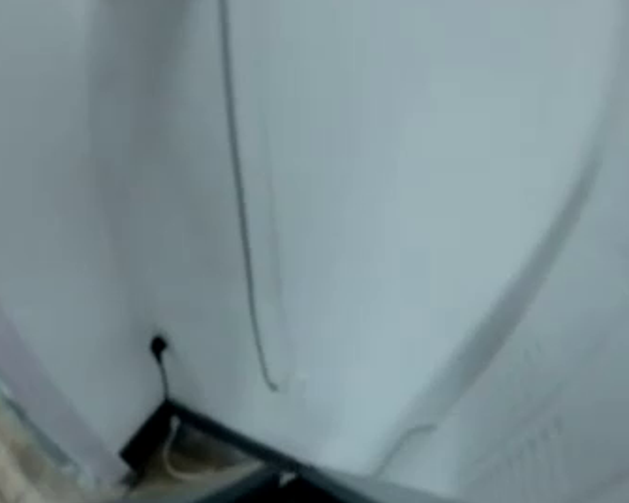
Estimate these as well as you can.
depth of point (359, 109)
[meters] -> I'd say 0.246 m.
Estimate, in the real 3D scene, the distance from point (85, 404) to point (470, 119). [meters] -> roughly 0.725 m
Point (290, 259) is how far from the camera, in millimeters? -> 332 mm, roughly.
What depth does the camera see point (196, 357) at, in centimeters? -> Somewhere near 50.4 cm.
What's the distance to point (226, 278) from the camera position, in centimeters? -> Depth: 38.1 cm.
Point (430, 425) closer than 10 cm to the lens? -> no
